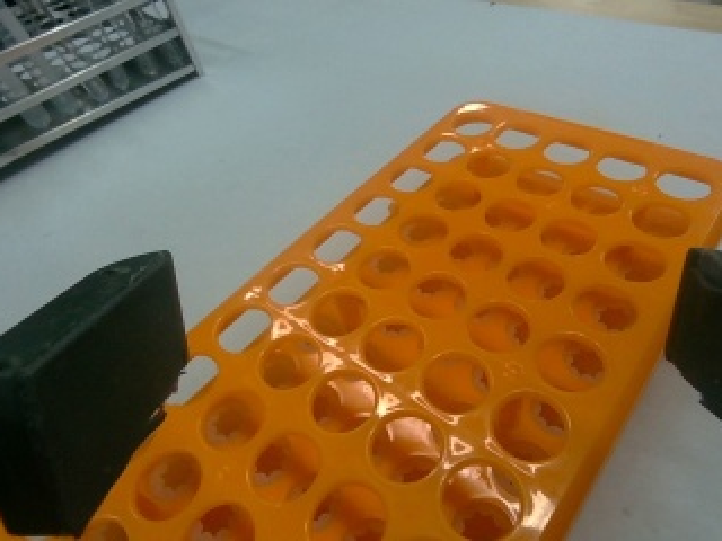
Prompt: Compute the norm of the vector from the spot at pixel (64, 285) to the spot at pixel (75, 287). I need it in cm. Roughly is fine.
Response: 23

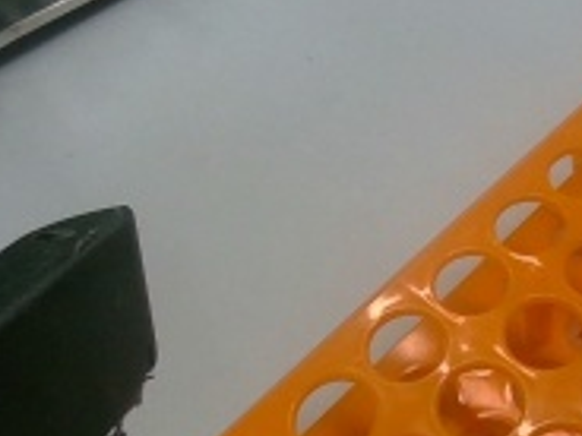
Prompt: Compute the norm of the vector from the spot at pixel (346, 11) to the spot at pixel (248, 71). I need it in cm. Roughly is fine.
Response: 6

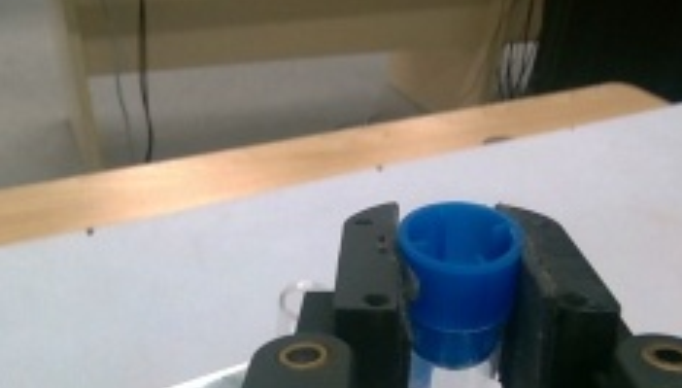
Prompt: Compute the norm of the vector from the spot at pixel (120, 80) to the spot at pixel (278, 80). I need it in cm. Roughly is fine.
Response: 90

